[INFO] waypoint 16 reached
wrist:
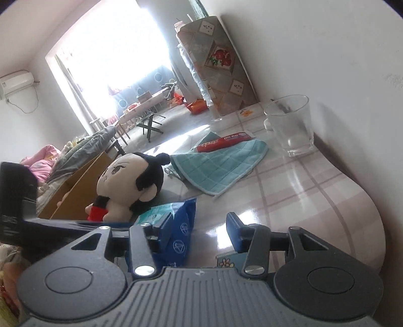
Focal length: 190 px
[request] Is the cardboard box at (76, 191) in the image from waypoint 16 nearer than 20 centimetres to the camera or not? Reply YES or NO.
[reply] NO.
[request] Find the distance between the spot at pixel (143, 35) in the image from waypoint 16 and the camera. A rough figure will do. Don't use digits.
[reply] Two hundred seventy-five centimetres.
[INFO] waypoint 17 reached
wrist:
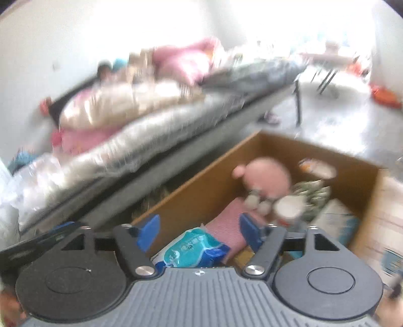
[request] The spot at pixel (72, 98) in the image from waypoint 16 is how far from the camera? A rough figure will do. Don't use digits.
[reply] Two hundred sixty-three centimetres.
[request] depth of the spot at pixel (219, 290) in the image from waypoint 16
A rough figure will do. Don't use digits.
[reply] Five centimetres.
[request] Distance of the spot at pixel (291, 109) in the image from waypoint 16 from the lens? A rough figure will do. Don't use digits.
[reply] Twenty-seven centimetres.
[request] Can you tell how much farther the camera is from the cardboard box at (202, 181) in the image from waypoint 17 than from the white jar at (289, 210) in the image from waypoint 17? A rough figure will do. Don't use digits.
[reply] Six centimetres.
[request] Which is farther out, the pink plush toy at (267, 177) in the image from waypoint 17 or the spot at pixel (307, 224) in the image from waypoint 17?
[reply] The pink plush toy at (267, 177) in the image from waypoint 17.
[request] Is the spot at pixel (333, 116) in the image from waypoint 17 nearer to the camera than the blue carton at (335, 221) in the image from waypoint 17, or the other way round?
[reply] The blue carton at (335, 221) in the image from waypoint 17.
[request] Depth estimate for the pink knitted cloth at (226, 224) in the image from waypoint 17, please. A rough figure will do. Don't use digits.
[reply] Thirty-two centimetres.
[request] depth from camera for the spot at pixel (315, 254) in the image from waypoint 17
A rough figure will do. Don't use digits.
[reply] Six centimetres.
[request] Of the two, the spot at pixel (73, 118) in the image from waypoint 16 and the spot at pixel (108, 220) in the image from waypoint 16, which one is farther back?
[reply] The spot at pixel (73, 118) in the image from waypoint 16.
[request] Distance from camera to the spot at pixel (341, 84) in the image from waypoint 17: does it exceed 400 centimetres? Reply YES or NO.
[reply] NO.
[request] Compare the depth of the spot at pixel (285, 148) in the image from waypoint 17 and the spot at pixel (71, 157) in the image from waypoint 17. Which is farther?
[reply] The spot at pixel (71, 157) in the image from waypoint 17.
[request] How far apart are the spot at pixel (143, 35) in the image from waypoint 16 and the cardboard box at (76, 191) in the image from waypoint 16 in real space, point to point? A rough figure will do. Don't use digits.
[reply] Three hundred sixty-two centimetres.
